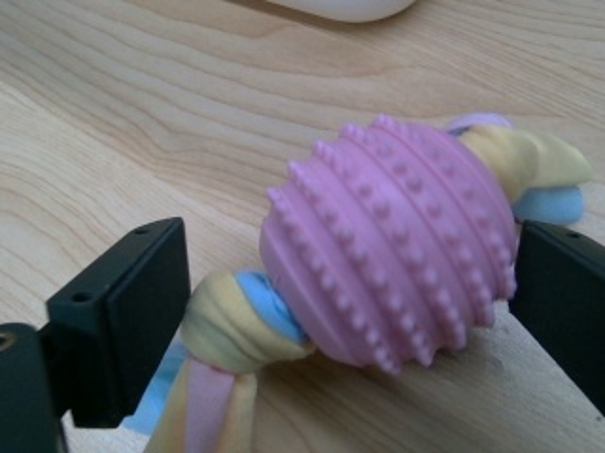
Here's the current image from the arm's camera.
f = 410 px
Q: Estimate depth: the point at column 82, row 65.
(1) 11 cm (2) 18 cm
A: 2
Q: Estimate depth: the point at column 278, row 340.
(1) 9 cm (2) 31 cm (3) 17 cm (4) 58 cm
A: 1
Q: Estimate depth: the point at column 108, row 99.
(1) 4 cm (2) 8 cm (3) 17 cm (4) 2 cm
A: 3
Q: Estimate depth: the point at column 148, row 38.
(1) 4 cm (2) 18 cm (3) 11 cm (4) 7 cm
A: 2
